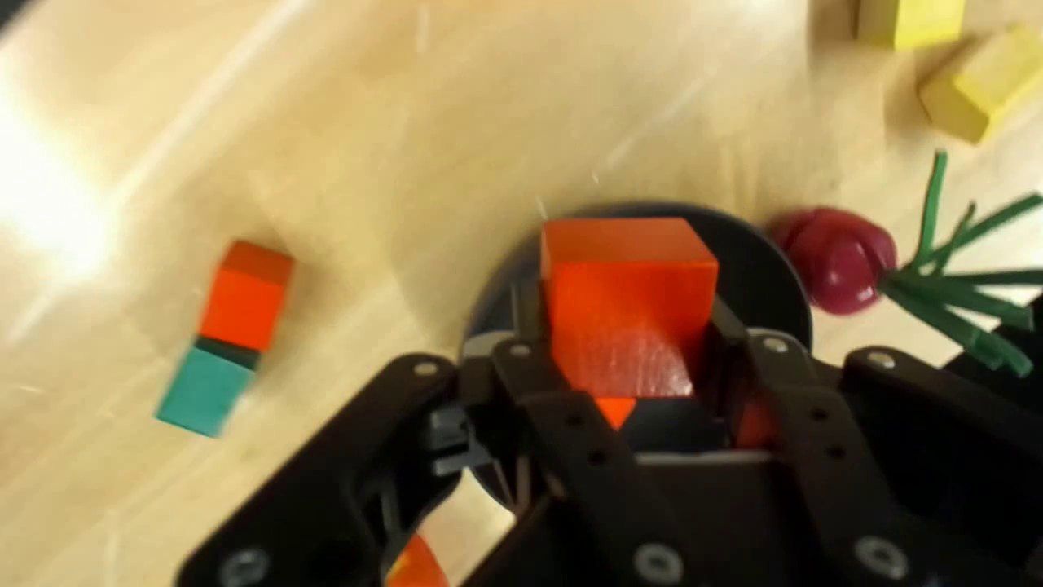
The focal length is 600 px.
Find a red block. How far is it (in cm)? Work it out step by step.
Position in the image: (248, 292)
Endpoints: (232, 343), (261, 248)
Apparent span = √((261 - 232)² + (343 - 248)²) = 99 px
Real span ≈ 4.3 cm
Distance from the camera = focal length · real span / apparent span = 600 · 4.3 / 99 = 26.1 cm
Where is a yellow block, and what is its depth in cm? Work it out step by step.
Position in the image: (972, 94)
Endpoints: (965, 53), (1011, 109)
Apparent span = √((1011 - 965)² + (109 - 53)²) = 72 px
Real span ≈ 3.4 cm
Distance from the camera = focal length · real span / apparent span = 600 · 3.4 / 72 = 28.3 cm
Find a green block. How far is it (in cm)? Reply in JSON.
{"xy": [212, 380], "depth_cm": 25.5}
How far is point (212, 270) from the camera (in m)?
0.272
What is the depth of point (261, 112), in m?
0.249
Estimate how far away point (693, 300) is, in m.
0.143
